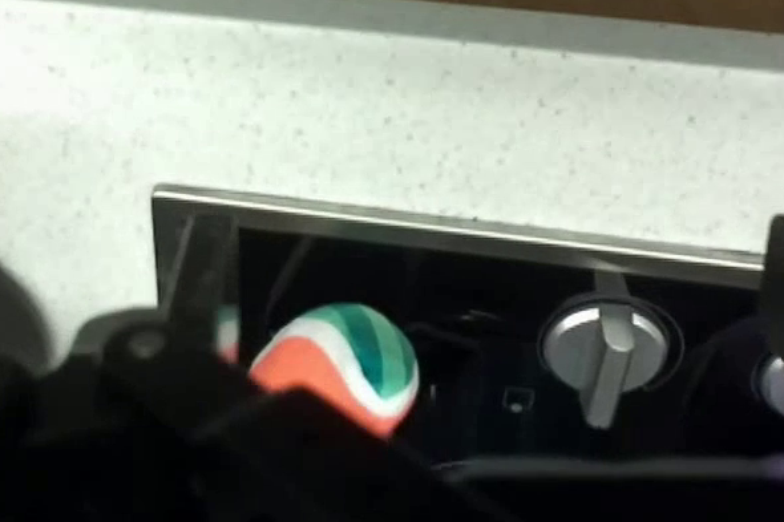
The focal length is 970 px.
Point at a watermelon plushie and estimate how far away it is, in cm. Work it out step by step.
Location: (340, 353)
Endpoints: (278, 332), (417, 389)
Span in pixels = sqrt((417 - 278)^2 + (389 - 332)^2) = 150 px
True span: about 4.9 cm
Distance from the camera = focal length * true span / span in pixels = 970 * 4.9 / 150 = 31.7 cm
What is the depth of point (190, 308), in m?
0.13
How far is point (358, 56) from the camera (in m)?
0.31
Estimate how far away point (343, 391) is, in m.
0.29
